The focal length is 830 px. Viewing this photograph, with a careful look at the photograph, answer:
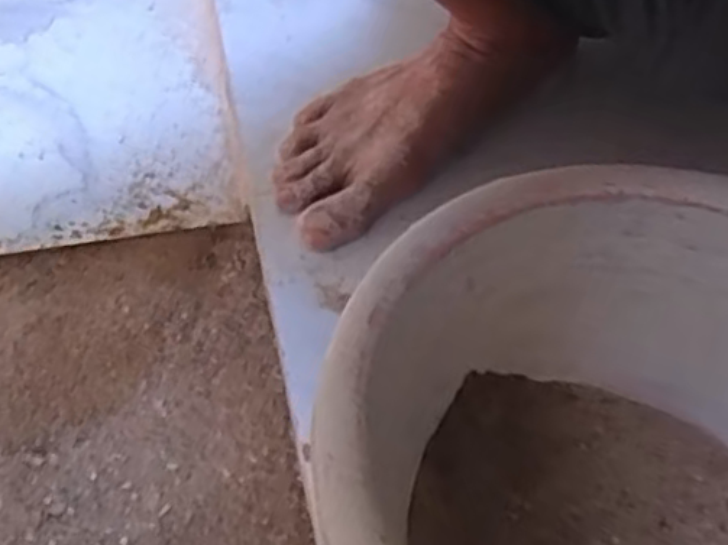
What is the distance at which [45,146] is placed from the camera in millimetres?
608

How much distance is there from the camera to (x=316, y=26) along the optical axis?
658 mm

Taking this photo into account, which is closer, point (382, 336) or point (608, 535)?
point (382, 336)

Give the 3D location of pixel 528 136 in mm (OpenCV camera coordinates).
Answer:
(116, -100, 613)

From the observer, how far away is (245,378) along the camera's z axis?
20.29 inches

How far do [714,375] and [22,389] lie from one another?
382 millimetres

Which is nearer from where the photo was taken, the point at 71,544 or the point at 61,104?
the point at 71,544

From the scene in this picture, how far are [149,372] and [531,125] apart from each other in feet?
1.054

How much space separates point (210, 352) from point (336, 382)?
24.2 cm

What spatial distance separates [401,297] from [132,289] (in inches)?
10.94

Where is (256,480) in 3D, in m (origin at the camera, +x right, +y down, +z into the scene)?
(-0.062, 0.116, 0.479)

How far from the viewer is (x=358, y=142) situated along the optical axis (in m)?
0.547

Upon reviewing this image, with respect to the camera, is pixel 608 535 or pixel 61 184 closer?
pixel 608 535

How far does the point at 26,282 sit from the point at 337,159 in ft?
0.756

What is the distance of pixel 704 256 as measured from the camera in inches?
15.03

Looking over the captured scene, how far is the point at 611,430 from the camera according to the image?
439 mm

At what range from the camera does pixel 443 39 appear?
548 mm

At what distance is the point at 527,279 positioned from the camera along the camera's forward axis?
39.2 centimetres

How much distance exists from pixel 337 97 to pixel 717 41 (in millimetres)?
251

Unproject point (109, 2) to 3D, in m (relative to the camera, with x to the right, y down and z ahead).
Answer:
(-0.236, -0.251, 0.719)

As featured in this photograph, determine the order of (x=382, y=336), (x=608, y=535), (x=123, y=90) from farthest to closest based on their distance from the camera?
(x=123, y=90) > (x=608, y=535) > (x=382, y=336)

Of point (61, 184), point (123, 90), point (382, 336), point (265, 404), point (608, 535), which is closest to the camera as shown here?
point (382, 336)

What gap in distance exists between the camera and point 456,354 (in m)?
0.398
